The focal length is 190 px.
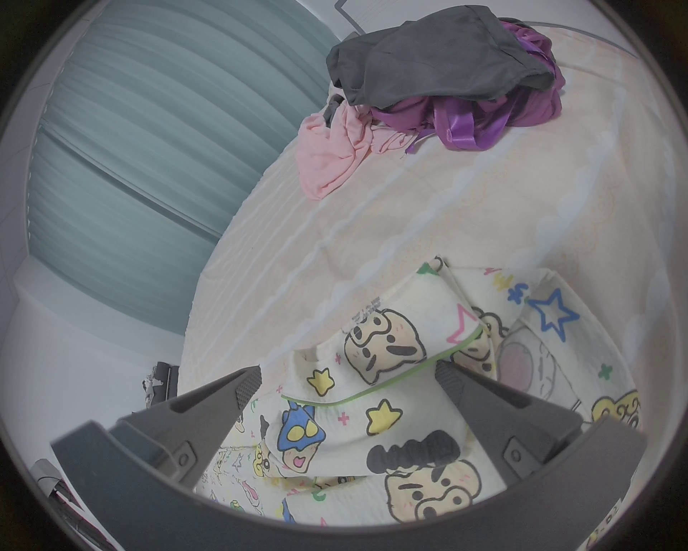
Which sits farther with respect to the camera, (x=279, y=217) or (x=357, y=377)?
(x=279, y=217)

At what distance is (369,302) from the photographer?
139mm

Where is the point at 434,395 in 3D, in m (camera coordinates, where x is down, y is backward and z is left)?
(0.060, -0.077, -0.046)

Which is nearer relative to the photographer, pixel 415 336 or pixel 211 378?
pixel 415 336

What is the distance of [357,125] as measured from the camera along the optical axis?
0.23 metres

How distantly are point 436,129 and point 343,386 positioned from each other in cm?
23.6

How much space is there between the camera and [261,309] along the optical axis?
25.7 centimetres

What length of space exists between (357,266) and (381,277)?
3.0 cm

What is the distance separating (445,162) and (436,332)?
6.14 inches

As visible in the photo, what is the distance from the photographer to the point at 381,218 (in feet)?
0.56

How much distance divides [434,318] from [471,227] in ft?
0.23

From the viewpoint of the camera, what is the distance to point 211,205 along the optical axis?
1.17m

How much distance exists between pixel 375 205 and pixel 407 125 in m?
0.11

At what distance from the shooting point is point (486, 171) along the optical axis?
0.370 ft

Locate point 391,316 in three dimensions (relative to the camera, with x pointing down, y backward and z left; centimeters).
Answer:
(2.4, -10.6, -2.8)

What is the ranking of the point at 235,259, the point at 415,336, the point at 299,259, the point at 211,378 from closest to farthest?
the point at 415,336
the point at 299,259
the point at 211,378
the point at 235,259

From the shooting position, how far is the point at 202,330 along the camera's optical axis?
51.8 centimetres

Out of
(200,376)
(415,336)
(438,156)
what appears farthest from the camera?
(200,376)

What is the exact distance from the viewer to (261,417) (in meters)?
0.16

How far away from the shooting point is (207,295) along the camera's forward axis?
2.151 feet

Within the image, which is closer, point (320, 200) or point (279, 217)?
point (320, 200)

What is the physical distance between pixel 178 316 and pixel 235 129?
194.2 centimetres

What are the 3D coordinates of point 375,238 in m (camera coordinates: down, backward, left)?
(-0.034, -0.164, -0.029)
